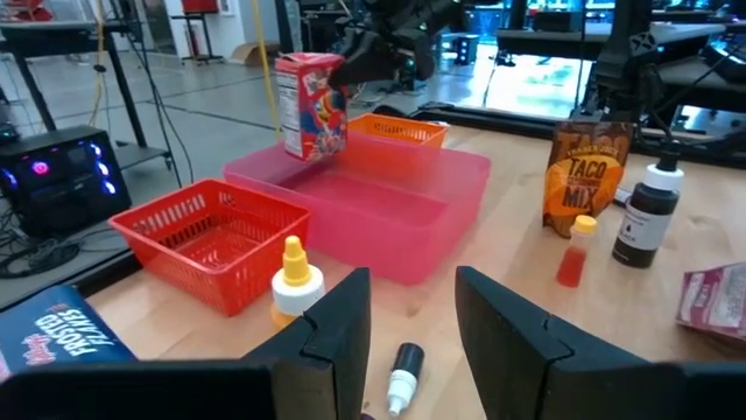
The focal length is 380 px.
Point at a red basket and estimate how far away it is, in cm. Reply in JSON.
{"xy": [205, 235], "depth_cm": 40.8}
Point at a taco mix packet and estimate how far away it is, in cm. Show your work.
Position in the image: (591, 144)
Edges: (546, 169), (617, 184)
Apparent size = √((617 − 546)² + (184 − 169)²) = 73 px
True size ≈ 7.2 cm
Depth = focal length × true size / apparent size = 380 × 7.2 / 73 = 37.5 cm
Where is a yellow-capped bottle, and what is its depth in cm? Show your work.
Position in the image: (298, 289)
Edges: (272, 282), (323, 284)
Apparent size = √((323 − 272)² + (284 − 282)²) = 51 px
True size ≈ 2.7 cm
Depth = focal length × true size / apparent size = 380 × 2.7 / 51 = 20.1 cm
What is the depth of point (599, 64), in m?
0.625
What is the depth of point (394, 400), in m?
0.227
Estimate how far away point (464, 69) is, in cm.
511.4
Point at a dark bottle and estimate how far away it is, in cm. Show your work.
Position in the image: (651, 204)
Edges: (628, 265), (671, 152)
Apparent size = √((671 − 628)² + (265 − 152)²) = 121 px
True size ≈ 11.0 cm
Depth = focal length × true size / apparent size = 380 × 11.0 / 121 = 34.5 cm
